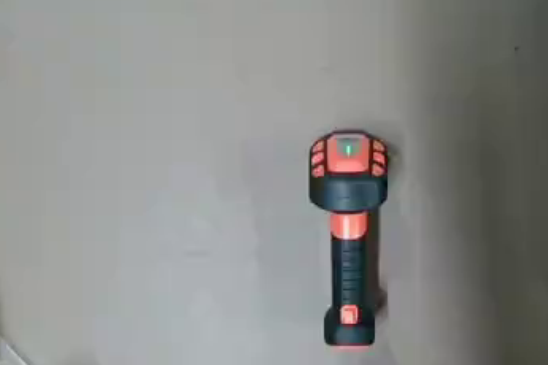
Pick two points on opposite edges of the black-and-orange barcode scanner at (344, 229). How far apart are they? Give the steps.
True span ≈ 19.2 cm
Edge pixels: (340, 345), (349, 131)
Span in the image = √((349 - 340)² + (345 - 131)²) = 214 px
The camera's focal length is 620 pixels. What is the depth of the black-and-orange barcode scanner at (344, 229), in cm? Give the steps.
Distance from the camera = focal length · true span / span in the image = 620 · 19.2 / 214 = 55.6 cm
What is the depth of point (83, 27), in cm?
58.2
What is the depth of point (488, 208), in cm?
60.7
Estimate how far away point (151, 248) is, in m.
0.620
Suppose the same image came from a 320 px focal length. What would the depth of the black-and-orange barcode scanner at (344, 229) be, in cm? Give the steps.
Distance from the camera = focal length · true span / span in the image = 320 · 19.2 / 214 = 28.7 cm
